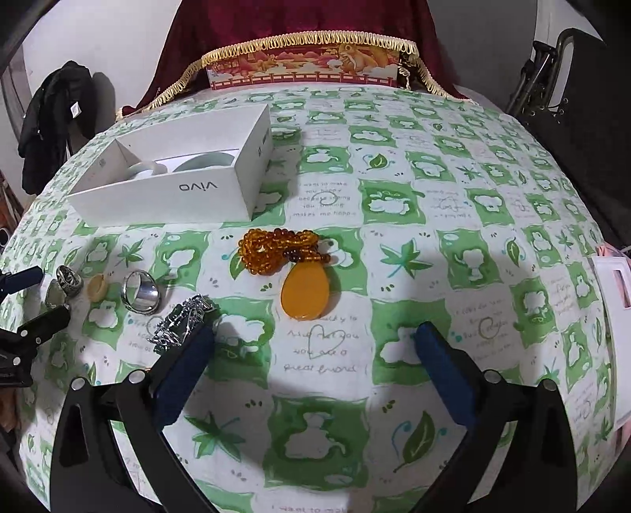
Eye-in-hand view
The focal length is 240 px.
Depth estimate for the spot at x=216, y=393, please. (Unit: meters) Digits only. 0.094
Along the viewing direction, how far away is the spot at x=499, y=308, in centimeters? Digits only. 11.1
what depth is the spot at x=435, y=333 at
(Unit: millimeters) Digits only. 94
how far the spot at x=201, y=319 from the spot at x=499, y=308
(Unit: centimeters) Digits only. 16.9
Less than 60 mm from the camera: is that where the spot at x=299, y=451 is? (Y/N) N
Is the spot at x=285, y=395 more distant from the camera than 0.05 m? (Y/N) Y
